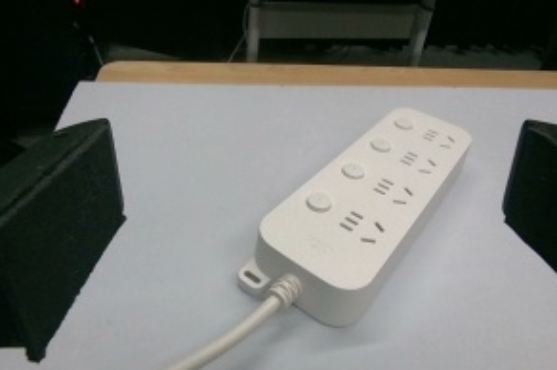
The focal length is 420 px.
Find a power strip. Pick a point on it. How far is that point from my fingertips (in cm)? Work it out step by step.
Where the fingertips would meet: at (319, 162), depth ~ 11.2 cm
Power strip: at (365, 210), depth ~ 24.9 cm
Forward = object depth - fingertip depth = 24.9 - 11.2 = 13.7 cm
Right of the fingertips ~ 4.0 cm
Down from the fingertips ~ 3.2 cm
Straight-line distance = sqrt(forward**2 + right**2 + down**2) = sqrt(13.7**2 + 4.0**2 + 3.2**2) = 14.6 cm
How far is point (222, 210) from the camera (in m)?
0.28
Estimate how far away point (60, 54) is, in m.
1.42
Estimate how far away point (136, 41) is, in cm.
185.0
